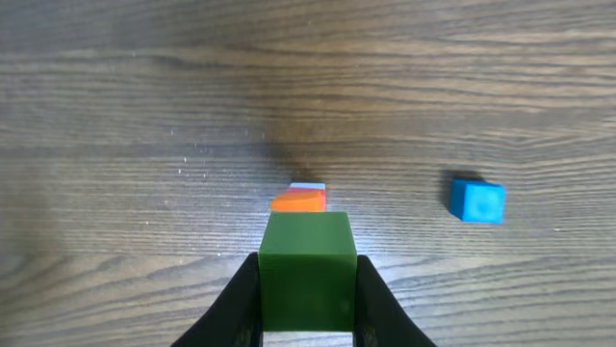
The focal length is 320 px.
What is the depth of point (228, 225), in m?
0.25
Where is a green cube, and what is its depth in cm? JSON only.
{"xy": [306, 252], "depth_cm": 8.4}
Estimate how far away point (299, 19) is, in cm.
23.3
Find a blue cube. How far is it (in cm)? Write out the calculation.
Pixel: (477, 196)
Edges: (476, 222), (480, 180)
Size in the image = sqrt((480 - 476)^2 + (222 - 180)^2) = 42 px
Actual size: about 2.9 cm
Distance from the camera = focal length * actual size / size in the image = 320 * 2.9 / 42 = 22.1 cm
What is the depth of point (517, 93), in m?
0.23
